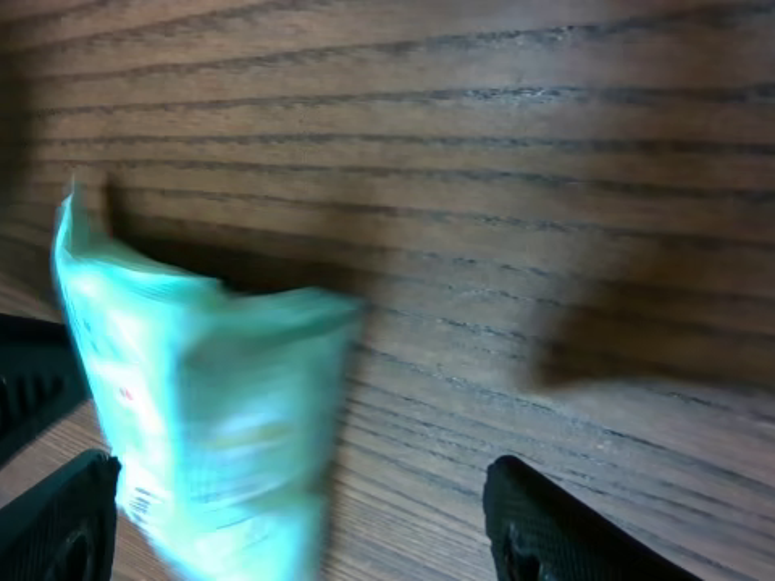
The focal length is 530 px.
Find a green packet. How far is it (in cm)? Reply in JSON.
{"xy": [213, 363], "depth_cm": 11.4}
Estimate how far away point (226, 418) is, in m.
0.121
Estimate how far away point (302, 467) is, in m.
0.136
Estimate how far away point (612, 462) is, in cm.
10.4
